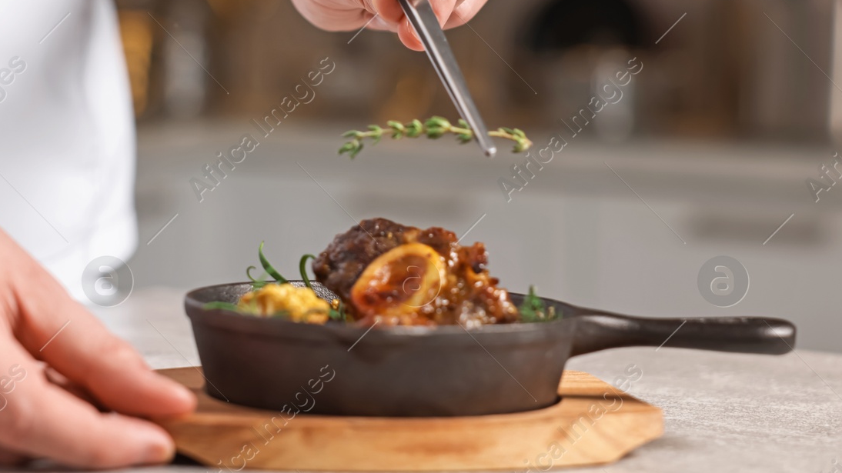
[request] Work out how long the cooked meat is.
[reply] around 0.082 m
[request] How long is the wooden serving board physically?
[reply] around 0.185 m
[request] Depth comparison between the wooden serving board and the thyme sprig located at 428,131: which is farther?
[reply] the thyme sprig
[request] Counting whichever dimension is longest, which is bigger, the cast iron skillet or the thyme sprig located at 428,131?
[reply] the cast iron skillet
